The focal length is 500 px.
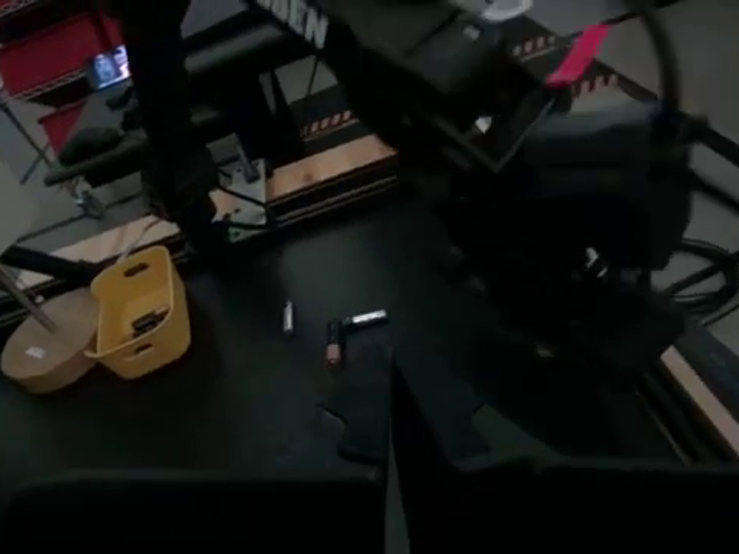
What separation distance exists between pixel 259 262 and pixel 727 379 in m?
0.685

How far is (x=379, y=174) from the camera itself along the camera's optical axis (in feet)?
2.200

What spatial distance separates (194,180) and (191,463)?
30.4cm

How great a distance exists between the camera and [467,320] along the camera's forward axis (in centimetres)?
46.9

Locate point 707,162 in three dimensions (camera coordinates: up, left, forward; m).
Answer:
(0.383, -1.122, 1.753)

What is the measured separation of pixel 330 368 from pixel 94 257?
482 millimetres

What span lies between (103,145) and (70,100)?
6.304 ft

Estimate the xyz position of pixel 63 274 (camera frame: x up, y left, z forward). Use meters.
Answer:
(0.003, 0.392, 0.608)

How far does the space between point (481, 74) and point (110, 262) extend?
1.960 feet

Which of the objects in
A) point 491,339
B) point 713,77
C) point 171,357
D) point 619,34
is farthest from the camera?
point 619,34

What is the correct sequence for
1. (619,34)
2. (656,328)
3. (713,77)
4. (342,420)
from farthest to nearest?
(619,34) → (713,77) → (656,328) → (342,420)

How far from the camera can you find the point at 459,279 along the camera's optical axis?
410 millimetres

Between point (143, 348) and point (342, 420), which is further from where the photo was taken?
point (143, 348)

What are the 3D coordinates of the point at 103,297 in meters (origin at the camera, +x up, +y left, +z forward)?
(-0.025, 0.319, 0.573)

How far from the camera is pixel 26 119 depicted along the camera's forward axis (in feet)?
8.071

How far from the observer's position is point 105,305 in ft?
1.866

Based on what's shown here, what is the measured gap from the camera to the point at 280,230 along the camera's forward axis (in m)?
0.638

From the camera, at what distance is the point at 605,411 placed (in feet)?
1.236

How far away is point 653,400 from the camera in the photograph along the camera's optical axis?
1.208 feet

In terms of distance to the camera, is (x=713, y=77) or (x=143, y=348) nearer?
(x=143, y=348)

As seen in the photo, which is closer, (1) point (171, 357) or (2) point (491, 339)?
(2) point (491, 339)

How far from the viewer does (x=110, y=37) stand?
2204 millimetres

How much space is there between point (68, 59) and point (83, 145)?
1779 mm
